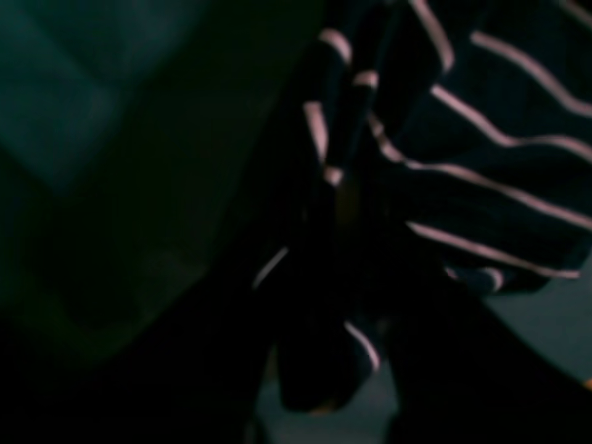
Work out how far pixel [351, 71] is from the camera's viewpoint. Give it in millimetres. 121 mm.
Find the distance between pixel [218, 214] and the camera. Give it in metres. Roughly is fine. 0.12 m.
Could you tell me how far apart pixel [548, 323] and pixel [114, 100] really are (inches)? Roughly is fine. 8 in.
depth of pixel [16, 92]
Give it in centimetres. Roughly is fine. 11 cm.
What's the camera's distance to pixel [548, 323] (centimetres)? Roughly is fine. 16 cm.
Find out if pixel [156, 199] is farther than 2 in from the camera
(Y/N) Y.
